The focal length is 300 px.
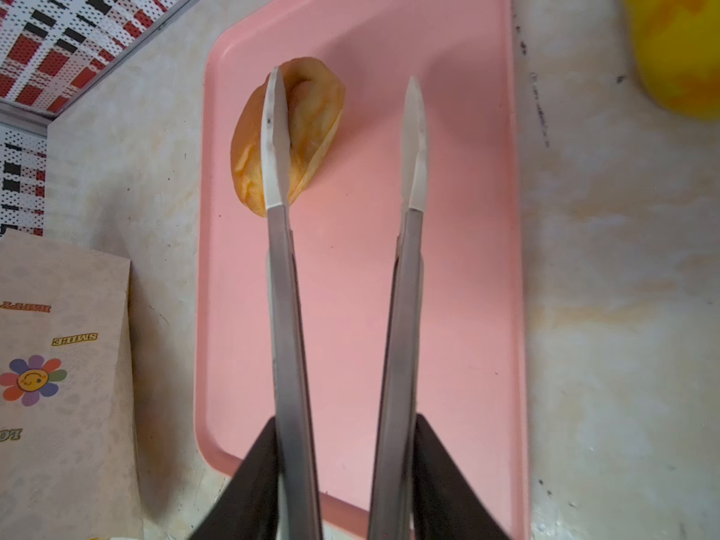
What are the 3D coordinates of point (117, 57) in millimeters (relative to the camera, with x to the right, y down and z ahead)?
(-380, -311, 444)

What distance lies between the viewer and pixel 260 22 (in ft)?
0.880

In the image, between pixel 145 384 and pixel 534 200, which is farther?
pixel 145 384

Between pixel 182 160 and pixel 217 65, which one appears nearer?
pixel 217 65

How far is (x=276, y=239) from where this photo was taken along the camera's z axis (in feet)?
0.319

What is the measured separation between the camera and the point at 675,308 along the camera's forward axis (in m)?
0.146

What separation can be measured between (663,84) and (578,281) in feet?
0.285

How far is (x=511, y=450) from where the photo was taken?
0.556 feet

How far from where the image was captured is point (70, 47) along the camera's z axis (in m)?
0.436

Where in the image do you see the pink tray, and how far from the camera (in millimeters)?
(348, 304), 217 millimeters

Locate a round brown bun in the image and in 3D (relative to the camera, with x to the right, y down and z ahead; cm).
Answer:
(310, 127), at (-2.9, -7.7, 17.2)

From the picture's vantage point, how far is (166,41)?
1.158 ft

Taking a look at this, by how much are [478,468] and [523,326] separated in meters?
0.080

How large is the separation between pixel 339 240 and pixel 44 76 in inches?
25.56

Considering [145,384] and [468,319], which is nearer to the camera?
[468,319]

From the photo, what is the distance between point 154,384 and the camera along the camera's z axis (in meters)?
0.331

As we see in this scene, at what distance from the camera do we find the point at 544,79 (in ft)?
0.561

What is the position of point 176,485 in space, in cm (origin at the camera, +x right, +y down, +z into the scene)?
(-19.1, 20.9, 30.5)

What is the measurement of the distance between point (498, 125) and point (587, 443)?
0.162 meters
